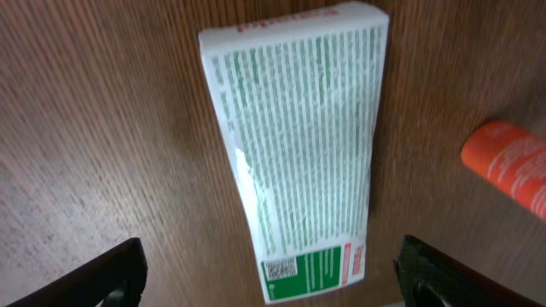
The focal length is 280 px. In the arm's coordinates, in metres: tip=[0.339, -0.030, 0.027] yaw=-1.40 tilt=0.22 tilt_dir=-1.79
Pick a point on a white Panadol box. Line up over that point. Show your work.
White Panadol box: at (293, 65)
Spot straight below the gripper: (265, 231)
Offset right in the image ≈ 0.007 m
Offset up in the image ≈ 0.061 m
Image right, in the arm's axes = (cos(yaw), sin(yaw)) = (cos(-1.40), sin(-1.40)) = (0.170, -0.985)
Image up, in the arm's axes = (-sin(yaw), cos(yaw)) = (0.985, 0.170)
Move = offset right · image right + offset up · image up = 0.007 · (0.170, -0.985) + 0.061 · (0.985, 0.170) = (0.061, 0.003) m
Target = tip + move = (0.339, -0.030) + (0.061, 0.003) = (0.400, -0.027) m
Distance to move = √(0.061² + 0.003²) = 0.061 m
Lined up already (within 0.02 m)? 0.061 ≥ 0.02, so no
